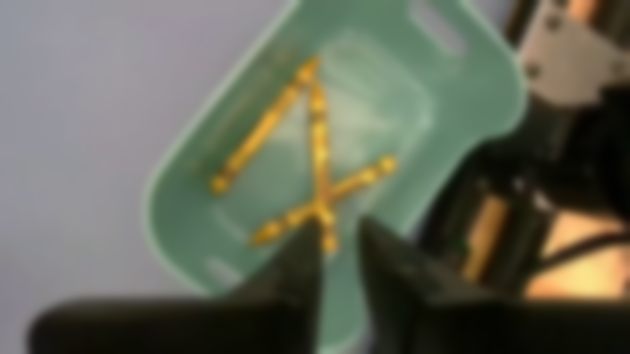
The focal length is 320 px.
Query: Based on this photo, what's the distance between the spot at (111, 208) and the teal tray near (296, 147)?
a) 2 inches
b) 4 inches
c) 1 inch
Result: b
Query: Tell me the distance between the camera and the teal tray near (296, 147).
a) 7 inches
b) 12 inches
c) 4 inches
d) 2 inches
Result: a
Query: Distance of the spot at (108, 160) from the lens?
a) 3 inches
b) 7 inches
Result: b
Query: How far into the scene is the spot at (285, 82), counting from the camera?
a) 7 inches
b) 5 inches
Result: a
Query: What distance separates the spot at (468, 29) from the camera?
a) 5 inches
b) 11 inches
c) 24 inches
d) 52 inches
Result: a
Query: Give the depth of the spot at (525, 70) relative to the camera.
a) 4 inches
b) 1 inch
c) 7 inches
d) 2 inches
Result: c
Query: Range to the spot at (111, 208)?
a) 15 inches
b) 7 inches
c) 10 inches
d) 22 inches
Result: b
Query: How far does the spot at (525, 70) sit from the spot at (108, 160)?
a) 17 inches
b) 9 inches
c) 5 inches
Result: b
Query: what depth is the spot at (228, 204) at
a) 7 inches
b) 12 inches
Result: a
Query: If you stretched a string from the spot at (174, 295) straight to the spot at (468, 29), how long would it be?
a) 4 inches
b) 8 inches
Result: b
